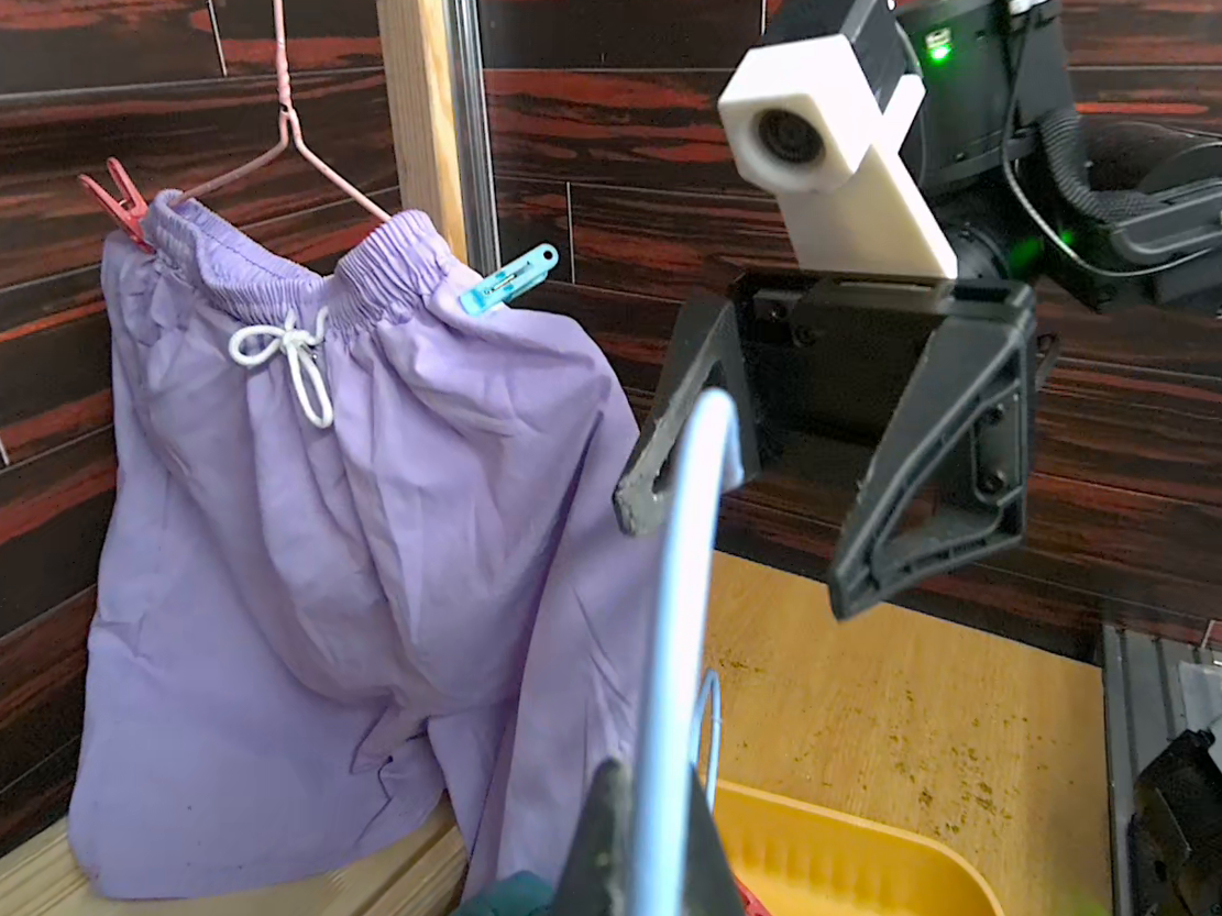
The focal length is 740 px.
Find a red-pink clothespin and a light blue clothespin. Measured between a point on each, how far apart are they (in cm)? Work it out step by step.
Red-pink clothespin: pixel (121, 208), depth ≈ 45.6 cm
Light blue clothespin: pixel (509, 279), depth ≈ 37.8 cm
Gap across the image ≈ 25.8 cm
Depth gap = 45.6 - 37.8 = 7.8 cm
Distance = √(gap across the image² + depth gap²) = √(25.8² + 7.8²) = 27.0 cm
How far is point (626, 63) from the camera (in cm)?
73.6
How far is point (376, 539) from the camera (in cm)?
40.9
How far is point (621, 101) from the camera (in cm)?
75.0
